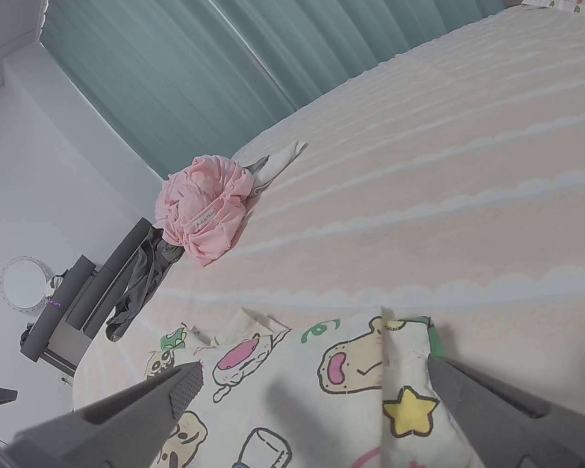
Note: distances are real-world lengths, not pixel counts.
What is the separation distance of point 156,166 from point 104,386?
236.1 cm

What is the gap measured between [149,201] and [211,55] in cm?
151.6

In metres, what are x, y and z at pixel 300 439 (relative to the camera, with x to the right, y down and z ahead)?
(0.002, 0.084, 0.080)

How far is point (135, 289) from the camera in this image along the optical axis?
522 millimetres

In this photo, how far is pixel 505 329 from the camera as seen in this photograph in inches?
3.35

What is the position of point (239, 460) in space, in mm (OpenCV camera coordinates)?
(-27, 106, 86)

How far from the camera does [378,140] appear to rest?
31.5 centimetres

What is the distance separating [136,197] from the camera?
7.015ft

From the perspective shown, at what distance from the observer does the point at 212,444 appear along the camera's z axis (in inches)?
3.87

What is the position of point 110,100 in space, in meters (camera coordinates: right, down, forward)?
(-1.682, -1.239, 1.771)

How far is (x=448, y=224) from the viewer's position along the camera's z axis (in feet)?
0.489

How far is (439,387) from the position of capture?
0.072m

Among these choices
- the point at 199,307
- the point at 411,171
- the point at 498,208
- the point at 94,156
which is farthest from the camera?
the point at 94,156

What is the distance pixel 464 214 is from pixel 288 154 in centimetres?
41.6

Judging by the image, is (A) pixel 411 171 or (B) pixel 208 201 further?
(B) pixel 208 201

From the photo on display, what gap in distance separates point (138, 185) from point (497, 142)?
265.7cm

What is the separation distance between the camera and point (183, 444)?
108mm

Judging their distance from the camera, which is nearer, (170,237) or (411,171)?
(411,171)

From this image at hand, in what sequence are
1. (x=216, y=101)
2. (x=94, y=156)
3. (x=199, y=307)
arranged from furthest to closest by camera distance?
1. (x=94, y=156)
2. (x=216, y=101)
3. (x=199, y=307)

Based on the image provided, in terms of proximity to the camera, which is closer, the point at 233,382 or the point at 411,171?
the point at 233,382

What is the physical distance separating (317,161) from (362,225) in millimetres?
227

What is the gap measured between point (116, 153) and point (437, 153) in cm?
269.9

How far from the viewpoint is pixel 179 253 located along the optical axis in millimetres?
577
